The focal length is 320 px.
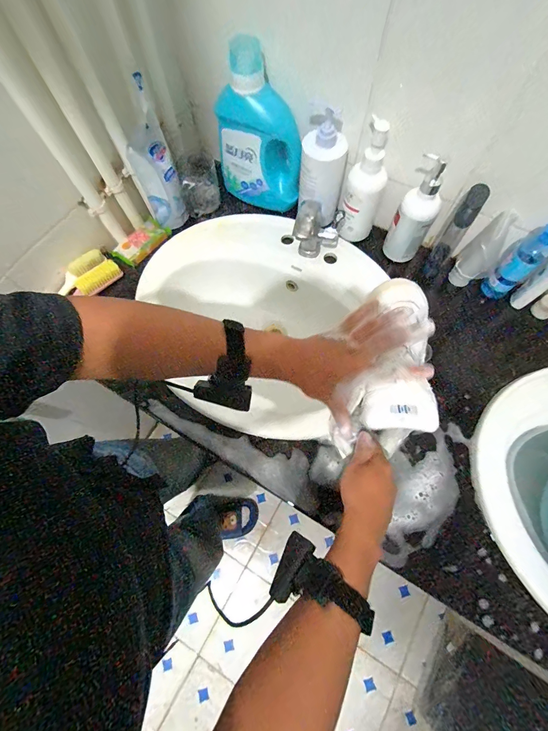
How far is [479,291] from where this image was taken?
64.3 centimetres

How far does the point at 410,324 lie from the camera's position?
38.1 centimetres

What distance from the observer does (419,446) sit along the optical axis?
54.4 centimetres

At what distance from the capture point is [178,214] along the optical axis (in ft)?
2.226

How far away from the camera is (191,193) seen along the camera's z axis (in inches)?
25.58

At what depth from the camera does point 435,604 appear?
41.84 inches

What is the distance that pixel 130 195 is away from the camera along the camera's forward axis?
2.022 ft

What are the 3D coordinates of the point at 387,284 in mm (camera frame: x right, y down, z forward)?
(148, -105, 417)

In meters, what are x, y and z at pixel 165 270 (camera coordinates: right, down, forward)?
(-0.225, -0.197, 0.659)

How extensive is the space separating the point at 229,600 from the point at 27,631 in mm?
970

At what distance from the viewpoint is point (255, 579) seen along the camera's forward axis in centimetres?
110.9

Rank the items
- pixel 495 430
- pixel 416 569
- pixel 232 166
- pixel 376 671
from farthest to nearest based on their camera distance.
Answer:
pixel 376 671
pixel 232 166
pixel 495 430
pixel 416 569

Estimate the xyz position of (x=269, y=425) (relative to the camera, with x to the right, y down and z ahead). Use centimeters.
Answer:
(-0.7, 10.4, 55.7)

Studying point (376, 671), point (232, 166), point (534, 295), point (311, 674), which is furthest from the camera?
point (376, 671)

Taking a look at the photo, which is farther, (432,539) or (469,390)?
(469,390)

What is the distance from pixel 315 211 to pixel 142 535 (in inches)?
21.93

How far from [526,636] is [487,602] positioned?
6.0 cm

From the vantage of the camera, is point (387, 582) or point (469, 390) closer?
point (469, 390)

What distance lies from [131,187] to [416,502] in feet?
2.466

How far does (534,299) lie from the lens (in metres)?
0.588

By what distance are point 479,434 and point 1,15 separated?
2.726ft

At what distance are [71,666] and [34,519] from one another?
14.4cm

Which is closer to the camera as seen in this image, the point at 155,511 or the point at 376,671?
the point at 155,511
